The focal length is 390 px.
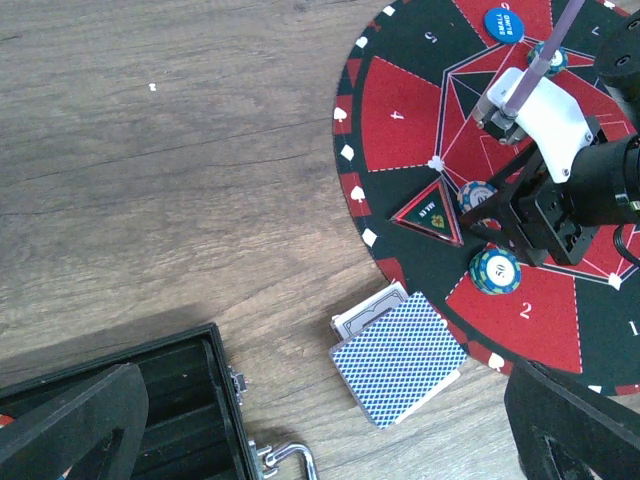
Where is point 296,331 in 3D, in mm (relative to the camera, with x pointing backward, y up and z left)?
(-317, -71, 22)

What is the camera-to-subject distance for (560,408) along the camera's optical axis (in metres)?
0.073

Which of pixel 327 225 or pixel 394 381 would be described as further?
pixel 327 225

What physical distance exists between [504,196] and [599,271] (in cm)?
17.5

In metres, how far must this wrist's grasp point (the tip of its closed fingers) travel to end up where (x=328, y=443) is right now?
0.234

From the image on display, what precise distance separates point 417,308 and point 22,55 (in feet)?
1.342

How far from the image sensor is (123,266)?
31.0 cm

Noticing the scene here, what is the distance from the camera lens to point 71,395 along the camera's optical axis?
0.074 metres

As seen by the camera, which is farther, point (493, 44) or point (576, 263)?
point (493, 44)

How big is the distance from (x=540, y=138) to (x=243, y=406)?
0.287m

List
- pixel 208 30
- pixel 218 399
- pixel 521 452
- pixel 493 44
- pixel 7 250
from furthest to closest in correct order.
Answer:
1. pixel 493 44
2. pixel 208 30
3. pixel 7 250
4. pixel 218 399
5. pixel 521 452

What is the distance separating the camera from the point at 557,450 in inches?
3.14

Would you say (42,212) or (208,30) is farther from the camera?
(208,30)

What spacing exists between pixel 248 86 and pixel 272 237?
0.504ft

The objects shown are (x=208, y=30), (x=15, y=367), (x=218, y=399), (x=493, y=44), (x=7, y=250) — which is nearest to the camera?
(x=218, y=399)

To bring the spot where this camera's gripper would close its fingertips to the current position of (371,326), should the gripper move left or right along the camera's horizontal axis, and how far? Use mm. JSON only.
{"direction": "right", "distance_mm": 34}

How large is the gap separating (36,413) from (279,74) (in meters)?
0.372

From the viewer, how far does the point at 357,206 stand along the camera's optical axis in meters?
0.354

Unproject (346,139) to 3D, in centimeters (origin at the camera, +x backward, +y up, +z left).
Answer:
(-37.2, 9.9, -2.1)

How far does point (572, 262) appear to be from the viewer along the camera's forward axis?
27.4 cm

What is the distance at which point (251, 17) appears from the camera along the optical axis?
0.400 meters

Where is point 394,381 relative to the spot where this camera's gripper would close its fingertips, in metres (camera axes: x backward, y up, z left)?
(-0.187, -0.065, -0.050)

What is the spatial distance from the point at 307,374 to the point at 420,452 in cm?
10.8

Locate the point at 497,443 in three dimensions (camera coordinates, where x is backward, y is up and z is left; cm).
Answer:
(-31.7, -16.3, -14.2)

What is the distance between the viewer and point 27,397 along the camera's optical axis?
0.856 feet

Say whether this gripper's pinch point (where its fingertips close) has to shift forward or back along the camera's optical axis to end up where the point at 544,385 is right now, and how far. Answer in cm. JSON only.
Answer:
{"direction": "back", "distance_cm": 1.7}

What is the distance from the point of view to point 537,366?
0.277 feet
